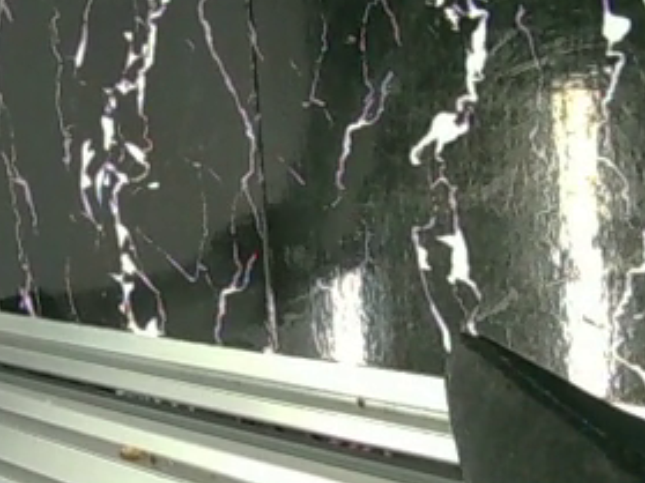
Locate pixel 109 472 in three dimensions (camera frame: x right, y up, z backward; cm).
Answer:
(-9.9, -10.8, -41.3)

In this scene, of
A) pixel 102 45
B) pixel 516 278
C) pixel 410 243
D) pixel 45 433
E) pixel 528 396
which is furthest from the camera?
pixel 45 433

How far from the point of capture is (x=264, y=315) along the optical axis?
1.113 ft

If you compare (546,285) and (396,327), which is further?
(396,327)

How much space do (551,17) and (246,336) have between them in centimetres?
16.1

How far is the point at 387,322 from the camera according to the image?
12.04 inches

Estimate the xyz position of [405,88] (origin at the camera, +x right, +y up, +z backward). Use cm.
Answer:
(2.5, 4.8, -28.8)

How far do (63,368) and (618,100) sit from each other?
289mm

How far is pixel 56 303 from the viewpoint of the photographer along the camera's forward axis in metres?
0.422

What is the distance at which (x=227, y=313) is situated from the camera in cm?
35.2

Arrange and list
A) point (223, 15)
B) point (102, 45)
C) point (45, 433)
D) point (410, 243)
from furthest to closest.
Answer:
point (45, 433)
point (102, 45)
point (223, 15)
point (410, 243)

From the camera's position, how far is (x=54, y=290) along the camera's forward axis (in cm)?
42.2

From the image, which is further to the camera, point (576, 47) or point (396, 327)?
point (396, 327)

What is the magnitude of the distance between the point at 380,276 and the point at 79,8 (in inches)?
7.19

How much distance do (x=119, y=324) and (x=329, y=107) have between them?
0.496 feet

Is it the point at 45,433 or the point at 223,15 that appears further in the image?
the point at 45,433

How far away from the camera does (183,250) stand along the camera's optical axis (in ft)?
1.186

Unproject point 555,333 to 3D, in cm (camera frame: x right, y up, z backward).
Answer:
(6.6, -2.6, -27.0)

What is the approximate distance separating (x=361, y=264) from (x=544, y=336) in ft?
0.214

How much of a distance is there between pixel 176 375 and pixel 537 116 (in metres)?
0.190

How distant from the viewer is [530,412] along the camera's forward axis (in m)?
0.116

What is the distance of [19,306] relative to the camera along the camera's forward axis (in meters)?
0.443

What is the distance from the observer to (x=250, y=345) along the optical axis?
34.6cm
